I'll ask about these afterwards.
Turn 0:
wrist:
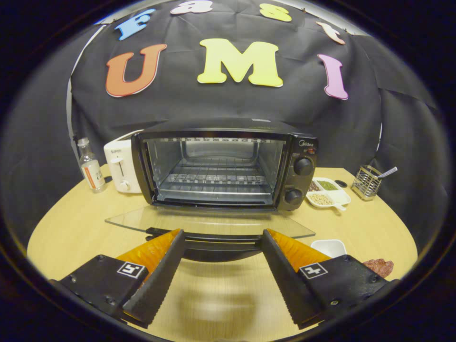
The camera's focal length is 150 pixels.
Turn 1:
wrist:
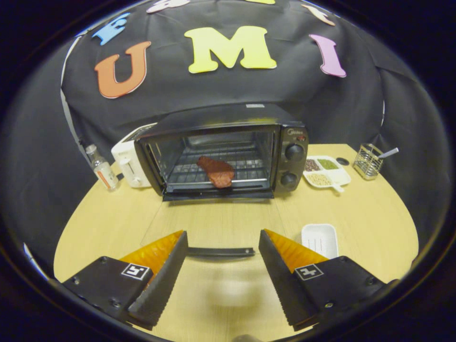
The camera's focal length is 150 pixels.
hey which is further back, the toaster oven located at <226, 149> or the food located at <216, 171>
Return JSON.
{"estimate": "toaster oven"}

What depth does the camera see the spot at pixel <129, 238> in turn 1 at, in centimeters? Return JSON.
{"estimate_cm": 27.0}

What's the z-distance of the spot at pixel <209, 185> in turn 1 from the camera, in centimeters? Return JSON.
{"estimate_cm": 35.7}

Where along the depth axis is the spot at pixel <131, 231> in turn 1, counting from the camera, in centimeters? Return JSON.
{"estimate_cm": 29.0}

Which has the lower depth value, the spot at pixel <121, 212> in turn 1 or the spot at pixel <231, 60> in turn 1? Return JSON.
{"estimate": "spot at pixel <121, 212> in turn 1"}

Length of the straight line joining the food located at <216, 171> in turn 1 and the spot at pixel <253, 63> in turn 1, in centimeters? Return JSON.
{"estimate_cm": 51.4}

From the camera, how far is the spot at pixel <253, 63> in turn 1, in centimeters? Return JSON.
{"estimate_cm": 44.4}

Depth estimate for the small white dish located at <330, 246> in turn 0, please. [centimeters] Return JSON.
{"estimate_cm": 18.1}

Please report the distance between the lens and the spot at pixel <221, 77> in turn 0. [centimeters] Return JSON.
{"estimate_cm": 49.2}

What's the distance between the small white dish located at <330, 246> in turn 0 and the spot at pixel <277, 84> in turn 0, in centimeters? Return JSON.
{"estimate_cm": 64.4}

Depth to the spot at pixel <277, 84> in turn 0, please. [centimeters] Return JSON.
{"estimate_cm": 50.9}

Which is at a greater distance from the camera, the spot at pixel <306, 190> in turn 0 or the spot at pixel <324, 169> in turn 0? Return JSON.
{"estimate": "spot at pixel <324, 169> in turn 0"}

